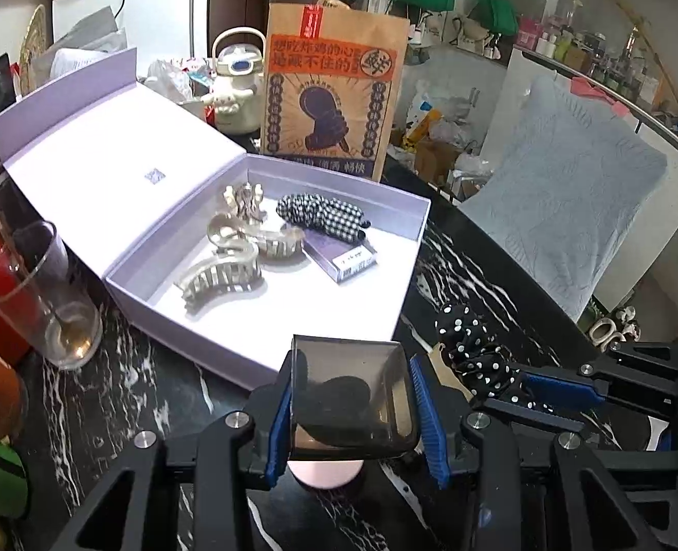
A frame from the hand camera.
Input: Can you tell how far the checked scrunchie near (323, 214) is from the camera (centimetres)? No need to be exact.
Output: 31 cm.
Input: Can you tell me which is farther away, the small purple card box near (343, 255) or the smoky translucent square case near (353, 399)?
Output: The small purple card box.
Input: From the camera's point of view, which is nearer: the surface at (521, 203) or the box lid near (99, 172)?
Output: The box lid near (99, 172).
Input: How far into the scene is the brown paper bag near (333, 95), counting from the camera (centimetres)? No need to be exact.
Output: 31 cm.
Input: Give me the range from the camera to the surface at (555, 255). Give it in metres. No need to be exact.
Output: 0.68 m.
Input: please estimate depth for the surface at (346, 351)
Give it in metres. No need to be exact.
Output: 0.11 m.
